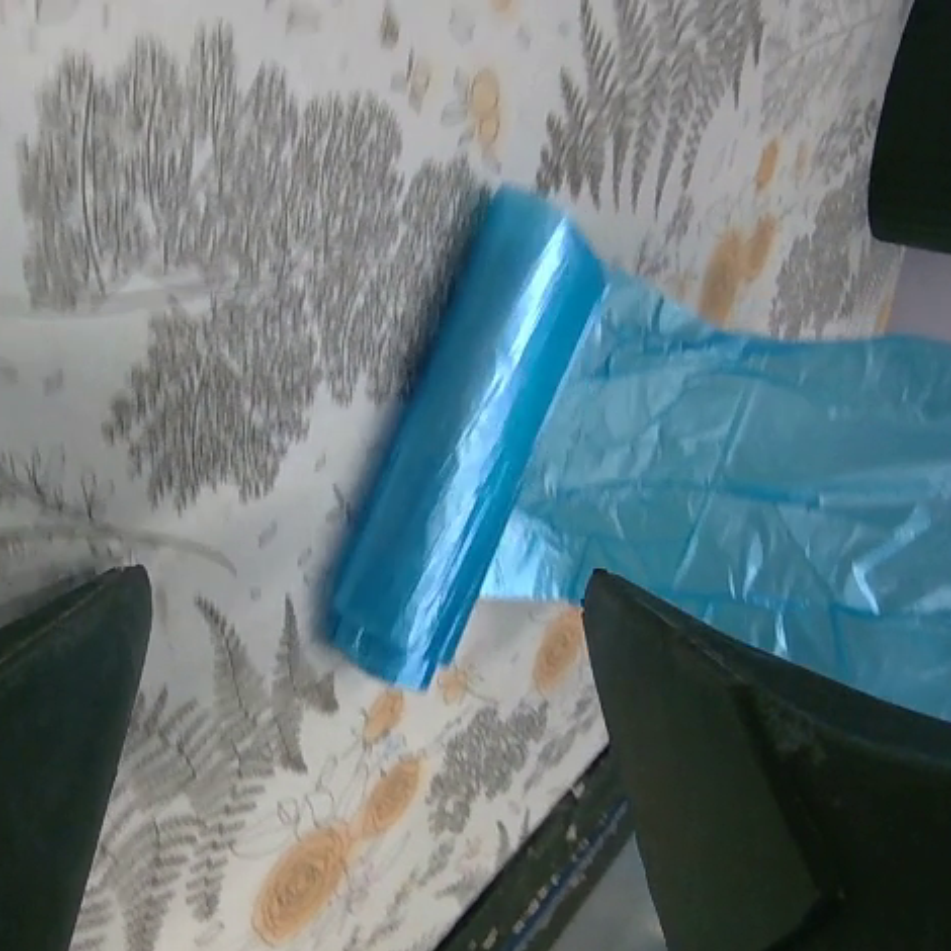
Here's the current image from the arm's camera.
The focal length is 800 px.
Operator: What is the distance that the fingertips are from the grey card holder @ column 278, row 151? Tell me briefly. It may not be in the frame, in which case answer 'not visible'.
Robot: not visible
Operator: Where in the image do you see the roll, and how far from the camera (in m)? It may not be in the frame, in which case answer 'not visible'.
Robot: column 462, row 434, 0.199 meters
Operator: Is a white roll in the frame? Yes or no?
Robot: no
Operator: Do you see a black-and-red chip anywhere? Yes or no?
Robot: no
